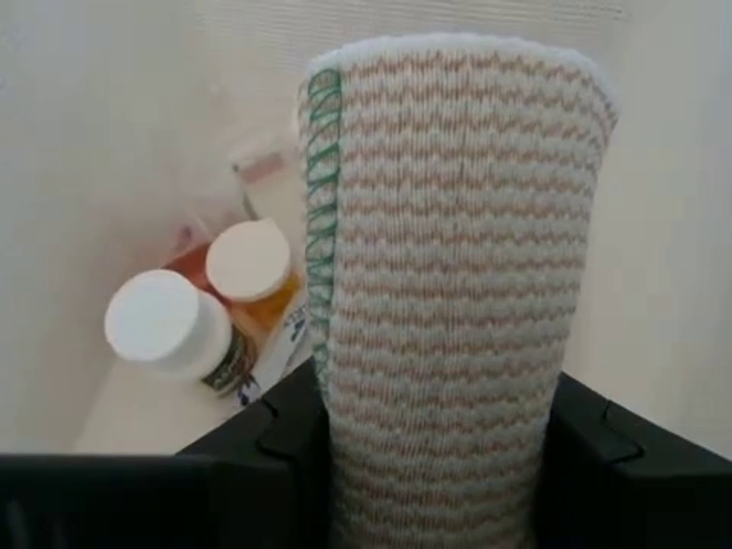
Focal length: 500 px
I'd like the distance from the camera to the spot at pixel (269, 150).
31.1 cm

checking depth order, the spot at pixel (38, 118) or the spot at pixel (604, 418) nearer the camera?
the spot at pixel (604, 418)

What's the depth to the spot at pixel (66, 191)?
22.3 cm

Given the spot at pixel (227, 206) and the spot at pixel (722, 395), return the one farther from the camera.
the spot at pixel (227, 206)

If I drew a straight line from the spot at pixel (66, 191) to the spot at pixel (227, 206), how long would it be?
9.3 cm

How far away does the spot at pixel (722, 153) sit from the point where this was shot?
30.0 cm

